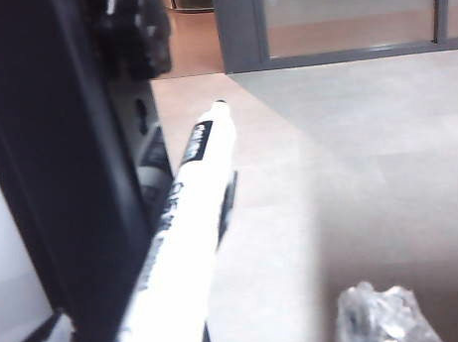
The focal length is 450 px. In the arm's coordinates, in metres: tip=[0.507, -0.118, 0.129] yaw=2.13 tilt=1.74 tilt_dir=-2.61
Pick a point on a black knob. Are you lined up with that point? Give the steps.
Black knob: at (128, 16)
Spot straight below the gripper: (205, 314)
Gap right in the image ≈ -0.006 m
Gap up in the image ≈ 0.015 m
Image right, in the arm's axes = (cos(yaw), sin(yaw)) = (cos(2.13), sin(2.13)) = (-0.531, 0.848)
Image up, in the arm's axes = (-sin(yaw), cos(yaw)) = (-0.848, -0.531)
Move = gap right × image right + gap up × image up = -0.006 × (-0.531, 0.848) + 0.015 × (-0.848, -0.531) = (-0.010, -0.013) m
New position = tip + move = (0.507, -0.118) + (-0.010, -0.013) = (0.497, -0.131) m
Distance to move = √((-0.010)² + (-0.013)²) = 0.016 m
Lined up (within 0.02 m)? 0.016 < 0.02, so yes
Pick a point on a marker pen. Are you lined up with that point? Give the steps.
Marker pen: at (188, 211)
Spot straight below the gripper: (205, 314)
Gap right in the image ≈ -0.004 m
Gap up in the image ≈ 0.019 m
Image right, in the arm's axes = (cos(yaw), sin(yaw)) = (cos(2.13), sin(2.13)) = (-0.531, 0.848)
Image up, in the arm's axes = (-sin(yaw), cos(yaw)) = (-0.848, -0.531)
Move = gap right × image right + gap up × image up = -0.004 × (-0.531, 0.848) + 0.019 × (-0.848, -0.531) = (-0.014, -0.013) m
New position = tip + move = (0.507, -0.118) + (-0.014, -0.013) = (0.493, -0.131) m
Distance to move = √((-0.014)² + (-0.013)²) = 0.019 m
Lined up (within 0.02 m)? 0.019 < 0.02, so yes
